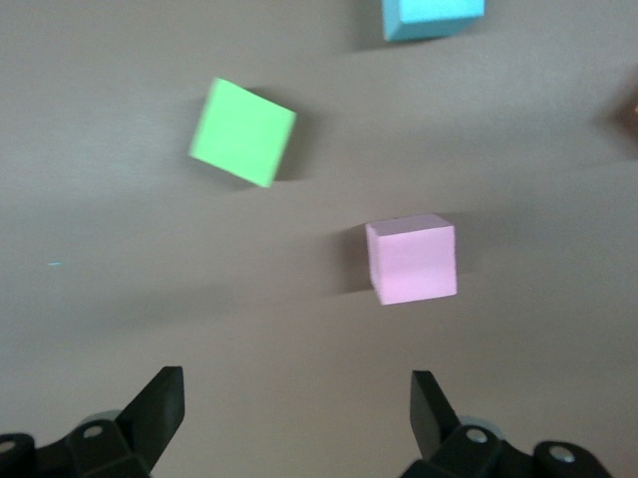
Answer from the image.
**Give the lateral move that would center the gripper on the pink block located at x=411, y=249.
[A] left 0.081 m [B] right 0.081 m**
B

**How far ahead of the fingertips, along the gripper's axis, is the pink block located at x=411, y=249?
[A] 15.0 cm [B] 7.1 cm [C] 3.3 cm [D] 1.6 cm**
A

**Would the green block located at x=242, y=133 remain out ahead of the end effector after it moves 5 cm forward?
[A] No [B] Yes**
B

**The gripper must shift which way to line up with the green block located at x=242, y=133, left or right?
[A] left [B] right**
A

